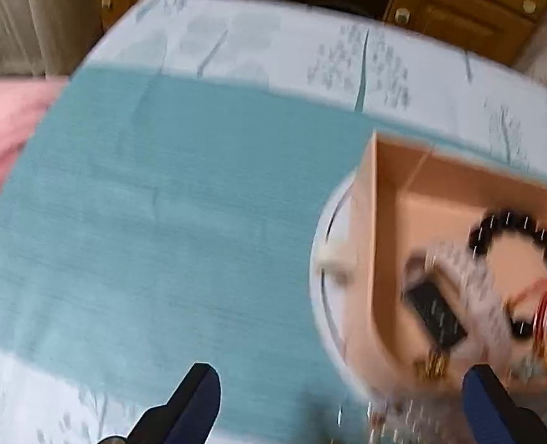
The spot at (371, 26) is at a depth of 339 millimeters.
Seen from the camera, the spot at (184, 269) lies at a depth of 210 millimeters.
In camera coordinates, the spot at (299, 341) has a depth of 193 millimeters.
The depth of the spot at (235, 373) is 184 millimeters.
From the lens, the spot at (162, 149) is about 250 millimeters away.
